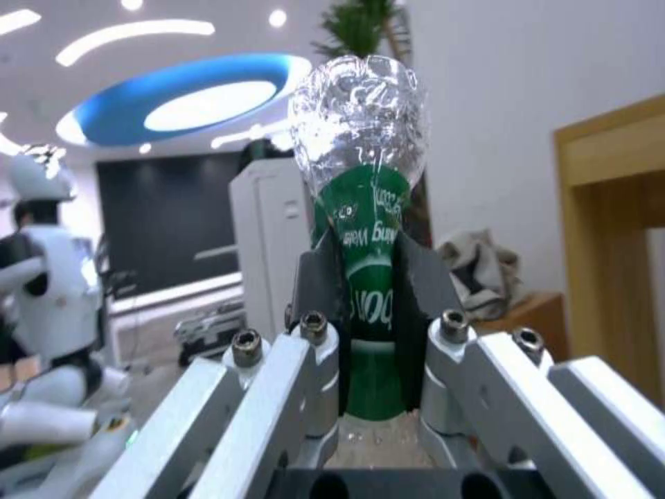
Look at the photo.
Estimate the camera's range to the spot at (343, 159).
11.6 centimetres

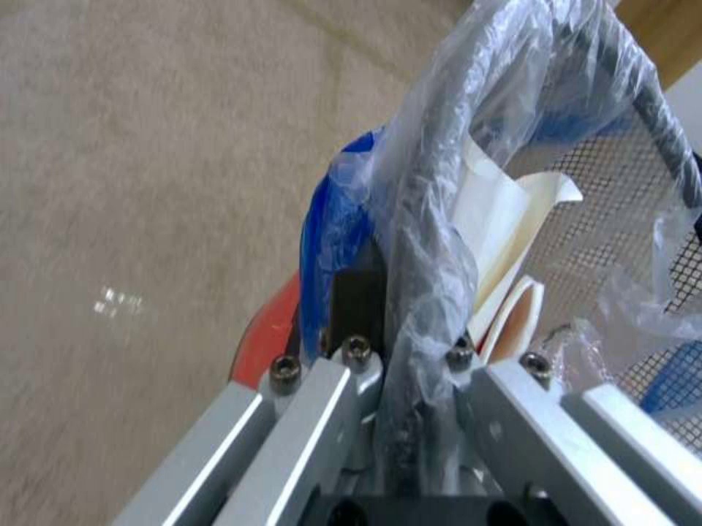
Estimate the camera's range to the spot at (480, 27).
10.7 centimetres

